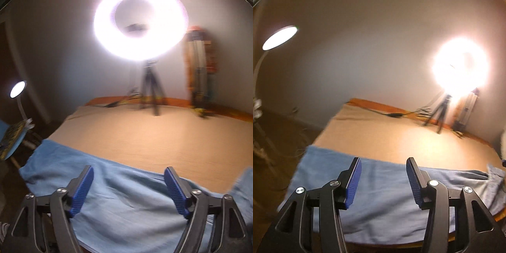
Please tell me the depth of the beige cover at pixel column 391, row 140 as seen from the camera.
421 mm.

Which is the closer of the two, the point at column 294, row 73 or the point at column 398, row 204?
The point at column 398, row 204.

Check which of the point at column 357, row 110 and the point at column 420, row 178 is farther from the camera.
The point at column 357, row 110.

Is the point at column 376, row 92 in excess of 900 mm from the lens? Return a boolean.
False

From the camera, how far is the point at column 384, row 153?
362 mm.

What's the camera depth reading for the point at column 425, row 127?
542 mm.

